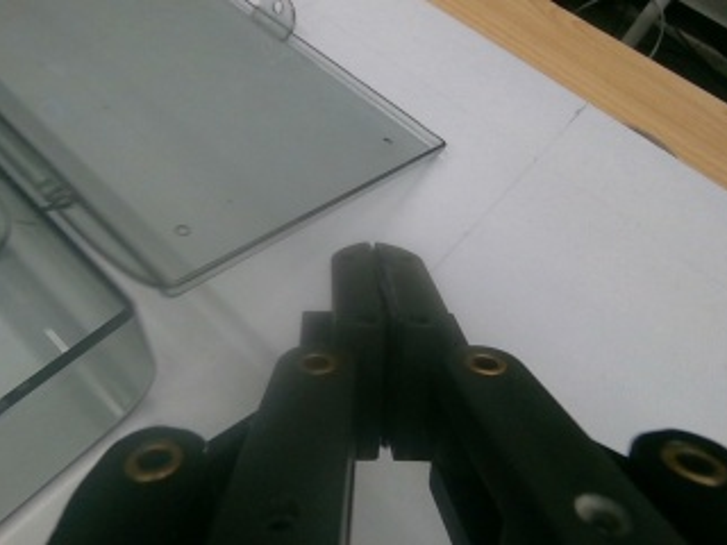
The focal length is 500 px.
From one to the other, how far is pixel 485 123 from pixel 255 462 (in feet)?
0.572

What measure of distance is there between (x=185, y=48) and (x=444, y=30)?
0.114 m

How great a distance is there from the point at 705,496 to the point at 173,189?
14.6 centimetres

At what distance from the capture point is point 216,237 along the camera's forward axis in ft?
0.482

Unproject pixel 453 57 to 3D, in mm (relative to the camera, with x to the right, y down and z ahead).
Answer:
(38, -93, 215)

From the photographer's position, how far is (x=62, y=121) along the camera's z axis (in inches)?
6.16

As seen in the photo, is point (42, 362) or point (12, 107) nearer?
point (42, 362)

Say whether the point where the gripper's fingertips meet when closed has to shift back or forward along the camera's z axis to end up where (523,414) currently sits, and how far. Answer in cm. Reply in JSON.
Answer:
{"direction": "back", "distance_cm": 5.1}

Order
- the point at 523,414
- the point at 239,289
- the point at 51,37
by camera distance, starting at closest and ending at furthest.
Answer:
the point at 523,414, the point at 239,289, the point at 51,37

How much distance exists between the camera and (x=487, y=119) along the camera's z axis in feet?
0.651

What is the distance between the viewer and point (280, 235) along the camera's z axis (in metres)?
0.152

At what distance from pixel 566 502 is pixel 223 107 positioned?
165 millimetres

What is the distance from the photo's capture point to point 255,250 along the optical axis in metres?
0.147

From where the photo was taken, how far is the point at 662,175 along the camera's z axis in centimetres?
20.1

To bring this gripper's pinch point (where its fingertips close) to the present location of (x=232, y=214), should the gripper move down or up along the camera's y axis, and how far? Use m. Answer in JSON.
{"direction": "up", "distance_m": 0.025}

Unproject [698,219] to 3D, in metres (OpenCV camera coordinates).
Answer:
(0.125, -0.020, 0.192)

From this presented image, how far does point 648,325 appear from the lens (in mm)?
162

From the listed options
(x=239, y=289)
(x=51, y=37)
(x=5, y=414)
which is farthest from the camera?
(x=51, y=37)

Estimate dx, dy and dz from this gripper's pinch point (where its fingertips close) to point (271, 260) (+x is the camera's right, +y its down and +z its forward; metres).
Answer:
(-0.030, -0.010, 0.034)

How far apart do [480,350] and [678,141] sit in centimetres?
23.1

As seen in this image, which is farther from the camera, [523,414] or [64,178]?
[64,178]

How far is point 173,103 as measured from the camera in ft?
0.561

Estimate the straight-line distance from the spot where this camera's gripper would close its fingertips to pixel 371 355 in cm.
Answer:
3.1

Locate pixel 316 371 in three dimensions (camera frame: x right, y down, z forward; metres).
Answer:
(-0.007, 0.014, 0.071)

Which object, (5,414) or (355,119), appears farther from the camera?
(355,119)

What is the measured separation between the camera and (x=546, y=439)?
0.058 meters

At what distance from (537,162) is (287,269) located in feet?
0.351
